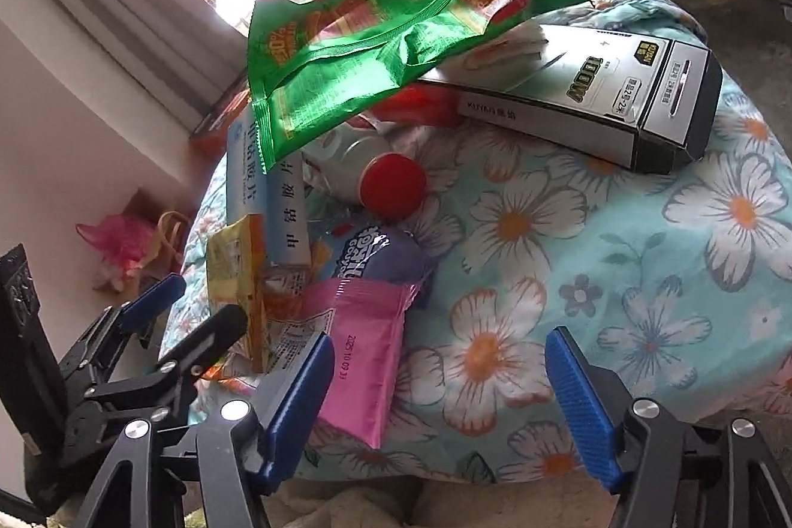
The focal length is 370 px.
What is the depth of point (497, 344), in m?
0.157
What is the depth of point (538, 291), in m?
0.157
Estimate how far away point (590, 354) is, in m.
0.135
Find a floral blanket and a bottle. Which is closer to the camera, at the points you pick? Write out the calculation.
Floral blanket: pixel (698, 282), depth ≈ 12.2 cm
Bottle: pixel (355, 163), depth ≈ 22.1 cm
Depths: 12.2 < 22.1
Closer: floral blanket
